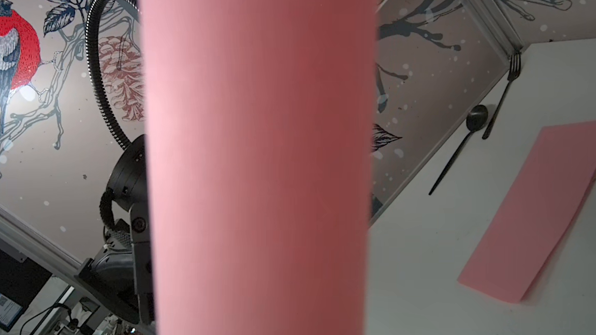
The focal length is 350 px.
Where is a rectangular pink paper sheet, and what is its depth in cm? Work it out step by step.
Location: (548, 190)
Edge pixels: (489, 295), (586, 122)
Apparent size = sqrt((586 - 489)**2 + (295 - 122)**2) = 198 px
True size ~ 30.0 cm
Distance from the camera = focal length * true size / apparent size = 350 * 30.0 / 198 = 53.0 cm
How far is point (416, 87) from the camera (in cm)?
82.6
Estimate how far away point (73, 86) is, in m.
0.701
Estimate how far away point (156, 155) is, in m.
0.062
